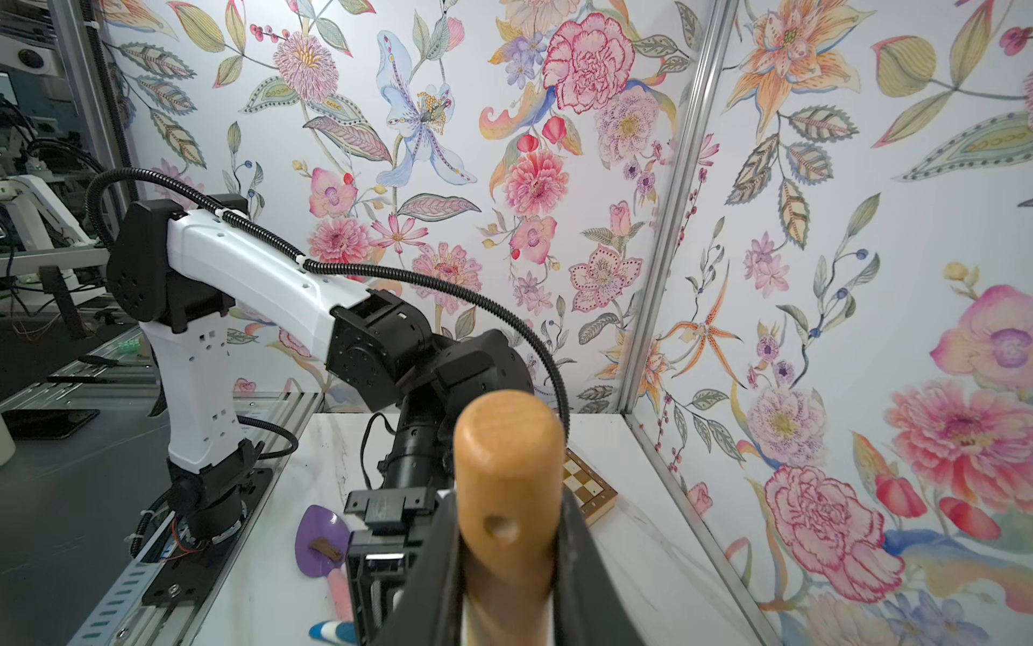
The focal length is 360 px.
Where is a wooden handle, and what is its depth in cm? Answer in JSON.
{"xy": [507, 427], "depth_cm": 7.2}
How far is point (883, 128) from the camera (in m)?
0.414
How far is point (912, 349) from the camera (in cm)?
38.3
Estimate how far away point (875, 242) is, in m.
0.419
